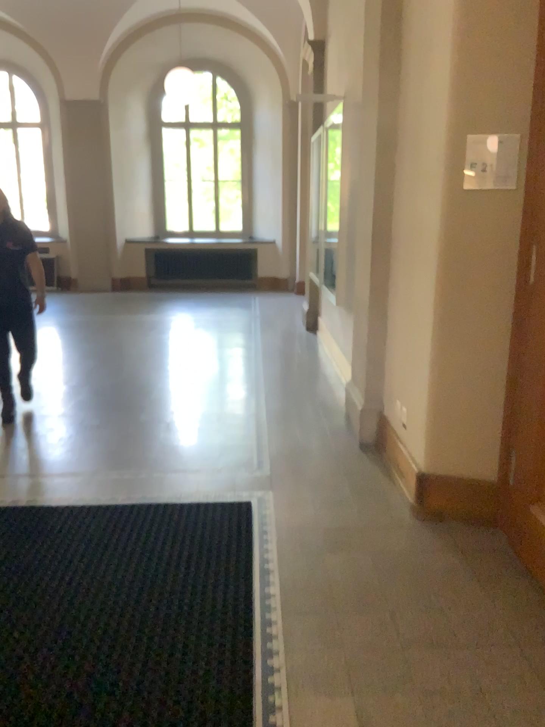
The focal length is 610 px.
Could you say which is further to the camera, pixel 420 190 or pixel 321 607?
pixel 420 190

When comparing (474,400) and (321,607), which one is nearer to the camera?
(321,607)

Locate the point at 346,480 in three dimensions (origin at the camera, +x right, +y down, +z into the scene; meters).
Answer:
(0.41, 0.68, 3.35)

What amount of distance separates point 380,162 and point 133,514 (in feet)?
7.63

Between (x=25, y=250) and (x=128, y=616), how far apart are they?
2.92m

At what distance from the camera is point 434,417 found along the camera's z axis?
2869 mm

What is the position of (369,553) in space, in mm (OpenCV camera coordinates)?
(422, 856, 2637)

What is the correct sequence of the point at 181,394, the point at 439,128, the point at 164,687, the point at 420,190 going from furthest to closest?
the point at 181,394, the point at 420,190, the point at 439,128, the point at 164,687

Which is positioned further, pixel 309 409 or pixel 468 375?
pixel 309 409

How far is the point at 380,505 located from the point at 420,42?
223 centimetres

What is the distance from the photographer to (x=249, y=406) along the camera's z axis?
178 inches

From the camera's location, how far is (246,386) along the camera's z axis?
496cm

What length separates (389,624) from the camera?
7.17 feet

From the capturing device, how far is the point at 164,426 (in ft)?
13.6

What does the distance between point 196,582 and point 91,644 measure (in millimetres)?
477

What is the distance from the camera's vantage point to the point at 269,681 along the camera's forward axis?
1.91 m

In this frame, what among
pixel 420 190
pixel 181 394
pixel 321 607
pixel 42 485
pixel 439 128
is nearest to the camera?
pixel 321 607

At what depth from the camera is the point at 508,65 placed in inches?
96.3

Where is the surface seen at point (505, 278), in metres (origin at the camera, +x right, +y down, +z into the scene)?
(1.01, -0.33, 2.65)

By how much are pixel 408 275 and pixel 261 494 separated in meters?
1.36

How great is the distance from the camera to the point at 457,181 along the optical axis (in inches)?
103

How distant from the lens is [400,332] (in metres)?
3.22

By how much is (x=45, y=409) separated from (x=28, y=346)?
472 mm
